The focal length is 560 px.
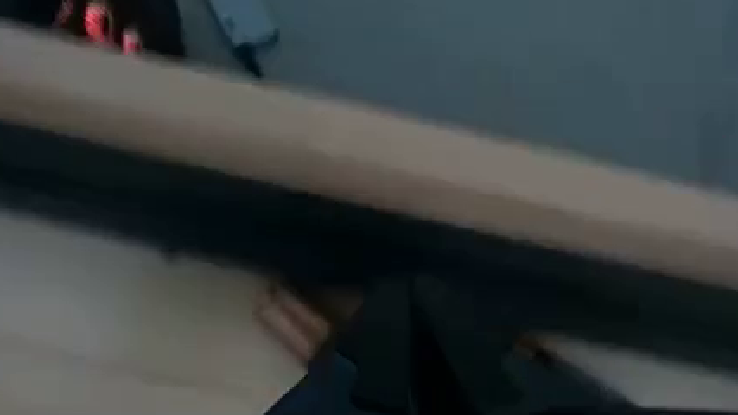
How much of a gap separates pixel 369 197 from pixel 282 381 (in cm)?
5.2

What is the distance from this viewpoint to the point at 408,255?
0.412 ft

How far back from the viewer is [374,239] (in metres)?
0.12

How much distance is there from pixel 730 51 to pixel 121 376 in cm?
18.2

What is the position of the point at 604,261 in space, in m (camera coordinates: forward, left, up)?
(0.132, -0.054, -0.013)

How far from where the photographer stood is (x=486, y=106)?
151 millimetres

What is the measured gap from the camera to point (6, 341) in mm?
136

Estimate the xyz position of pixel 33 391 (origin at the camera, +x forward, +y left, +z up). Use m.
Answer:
(0.137, 0.084, -0.046)

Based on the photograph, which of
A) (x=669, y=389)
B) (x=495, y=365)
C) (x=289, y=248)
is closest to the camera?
(x=495, y=365)

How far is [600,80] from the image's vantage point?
0.15 m

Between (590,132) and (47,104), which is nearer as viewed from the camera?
(47,104)

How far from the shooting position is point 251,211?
122mm

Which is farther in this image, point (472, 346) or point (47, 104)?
point (47, 104)

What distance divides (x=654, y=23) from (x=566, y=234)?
6.8 centimetres

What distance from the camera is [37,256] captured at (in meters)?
0.14

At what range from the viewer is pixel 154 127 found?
0.13 meters

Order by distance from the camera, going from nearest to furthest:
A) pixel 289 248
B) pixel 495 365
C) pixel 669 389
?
pixel 495 365, pixel 289 248, pixel 669 389

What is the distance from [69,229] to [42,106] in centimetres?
3.1

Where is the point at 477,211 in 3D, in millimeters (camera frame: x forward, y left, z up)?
(132, -25, -1)

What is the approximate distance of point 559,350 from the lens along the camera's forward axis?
145mm

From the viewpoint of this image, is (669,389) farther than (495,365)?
Yes

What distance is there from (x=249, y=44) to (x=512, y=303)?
91 mm

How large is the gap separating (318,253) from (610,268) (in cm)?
6.7
